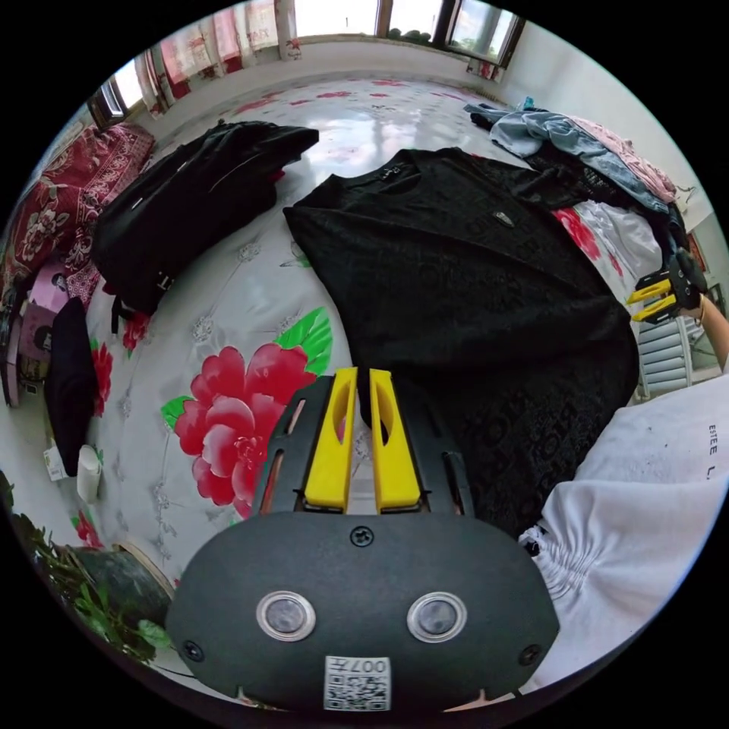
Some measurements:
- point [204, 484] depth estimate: 0.19 m
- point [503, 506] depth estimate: 0.19 m
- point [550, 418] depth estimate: 0.21 m
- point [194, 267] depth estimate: 0.23 m
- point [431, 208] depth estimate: 0.26 m
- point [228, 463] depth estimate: 0.19 m
